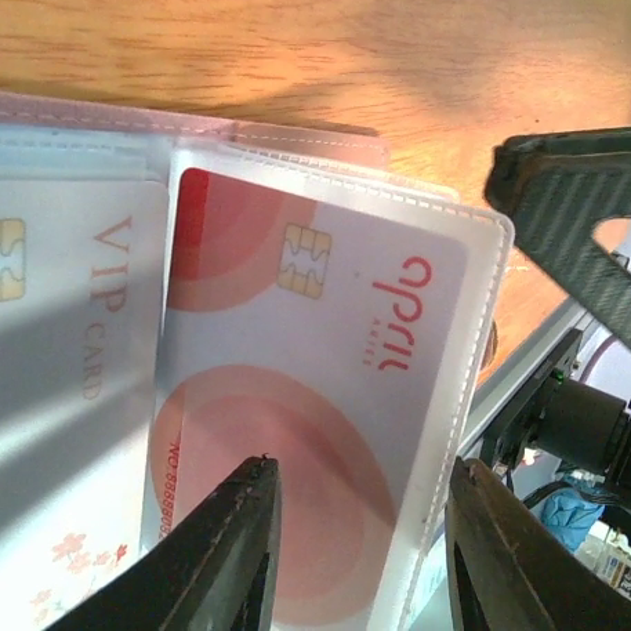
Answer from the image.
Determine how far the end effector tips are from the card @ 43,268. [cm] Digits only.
6.2
